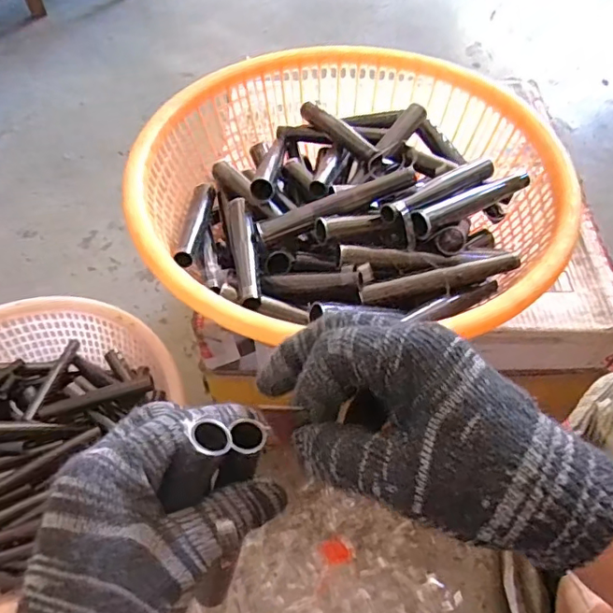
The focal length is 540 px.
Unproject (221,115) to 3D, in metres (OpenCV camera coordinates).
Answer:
(-0.094, -0.213, 0.601)

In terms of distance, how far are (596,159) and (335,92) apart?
757 millimetres

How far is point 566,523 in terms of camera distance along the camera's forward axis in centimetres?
18.9

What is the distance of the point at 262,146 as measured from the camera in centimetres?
62.5

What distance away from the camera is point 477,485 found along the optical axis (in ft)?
0.636

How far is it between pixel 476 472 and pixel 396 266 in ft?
0.960

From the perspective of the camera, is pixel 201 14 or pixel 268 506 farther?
pixel 201 14

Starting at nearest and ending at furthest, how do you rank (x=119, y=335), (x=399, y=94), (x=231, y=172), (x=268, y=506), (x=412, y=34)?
(x=268, y=506), (x=231, y=172), (x=399, y=94), (x=119, y=335), (x=412, y=34)

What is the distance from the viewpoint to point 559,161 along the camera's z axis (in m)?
0.496

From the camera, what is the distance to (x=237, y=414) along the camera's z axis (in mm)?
254

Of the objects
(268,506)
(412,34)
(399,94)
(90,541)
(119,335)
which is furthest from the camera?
(412,34)

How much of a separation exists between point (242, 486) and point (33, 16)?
1.687m

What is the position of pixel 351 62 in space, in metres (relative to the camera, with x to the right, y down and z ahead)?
(0.052, -0.281, 0.618)

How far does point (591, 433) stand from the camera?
28.64 inches

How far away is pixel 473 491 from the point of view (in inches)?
7.65

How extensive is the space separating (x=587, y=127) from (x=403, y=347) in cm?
118.3

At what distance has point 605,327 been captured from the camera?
534 mm

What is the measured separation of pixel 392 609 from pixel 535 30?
140.3 cm

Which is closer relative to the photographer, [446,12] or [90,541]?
[90,541]

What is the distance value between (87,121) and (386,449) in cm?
117.0

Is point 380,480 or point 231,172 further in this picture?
point 231,172

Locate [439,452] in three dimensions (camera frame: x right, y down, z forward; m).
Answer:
(0.049, 0.054, 0.199)

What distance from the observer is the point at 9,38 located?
55.13 inches
